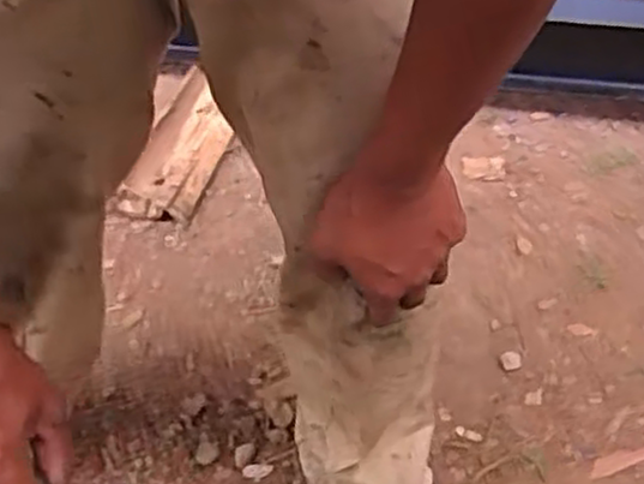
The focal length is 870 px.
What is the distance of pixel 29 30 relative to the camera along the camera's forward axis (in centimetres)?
57.9

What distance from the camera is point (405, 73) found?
1.629 ft

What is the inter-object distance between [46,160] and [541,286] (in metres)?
0.733

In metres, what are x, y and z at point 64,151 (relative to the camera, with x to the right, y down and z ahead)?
(-0.179, -0.068, 0.656)

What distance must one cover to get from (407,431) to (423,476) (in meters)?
0.061

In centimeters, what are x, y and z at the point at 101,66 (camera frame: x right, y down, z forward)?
(-14.5, -12.0, 60.8)

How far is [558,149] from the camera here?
4.409ft

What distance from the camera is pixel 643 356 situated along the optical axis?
3.605ft

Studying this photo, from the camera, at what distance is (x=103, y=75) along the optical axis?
0.613m

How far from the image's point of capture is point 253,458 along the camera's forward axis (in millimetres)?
1083

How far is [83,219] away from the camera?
2.358 feet

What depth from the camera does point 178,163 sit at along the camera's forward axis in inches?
53.67

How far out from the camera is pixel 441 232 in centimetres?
61.8

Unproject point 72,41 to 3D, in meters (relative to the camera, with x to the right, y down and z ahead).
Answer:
(-0.158, -0.132, 0.586)
